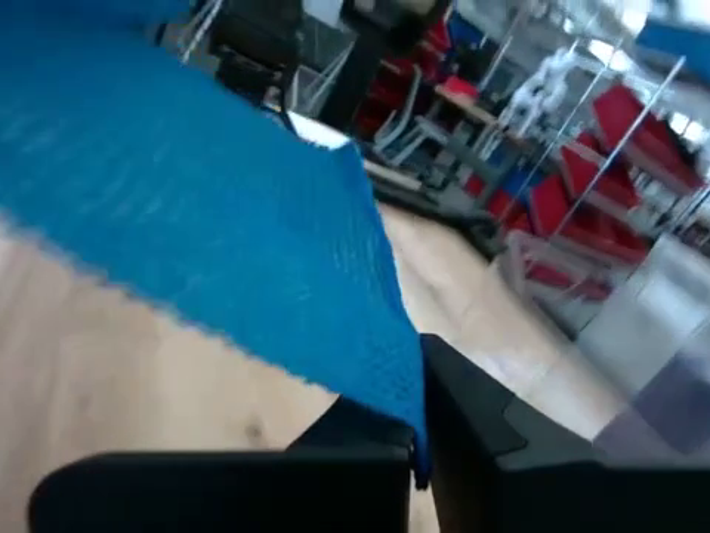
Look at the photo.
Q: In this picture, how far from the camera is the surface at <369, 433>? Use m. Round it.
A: ~0.06 meters
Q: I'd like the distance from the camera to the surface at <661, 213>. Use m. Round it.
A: ~3.34 meters
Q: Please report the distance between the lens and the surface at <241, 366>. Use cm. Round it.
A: ~26 centimeters
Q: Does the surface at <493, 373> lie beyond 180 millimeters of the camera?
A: yes
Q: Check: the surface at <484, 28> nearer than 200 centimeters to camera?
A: no
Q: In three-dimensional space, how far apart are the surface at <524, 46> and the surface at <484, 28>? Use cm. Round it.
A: ~46 centimeters
